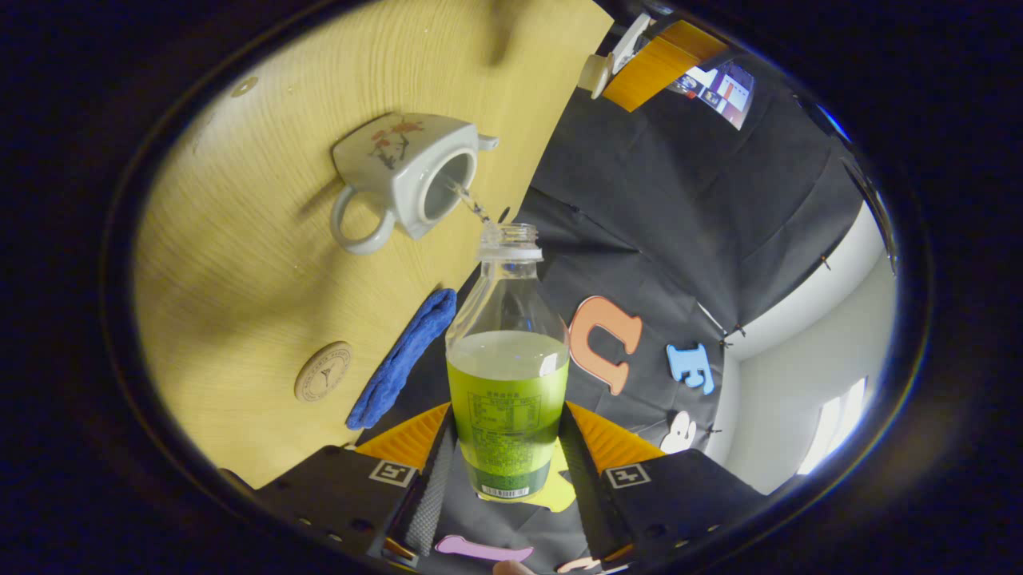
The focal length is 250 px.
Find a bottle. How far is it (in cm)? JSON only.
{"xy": [506, 338], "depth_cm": 10.7}
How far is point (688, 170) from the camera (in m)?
0.739
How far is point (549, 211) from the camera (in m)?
0.959
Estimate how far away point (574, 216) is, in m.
0.968
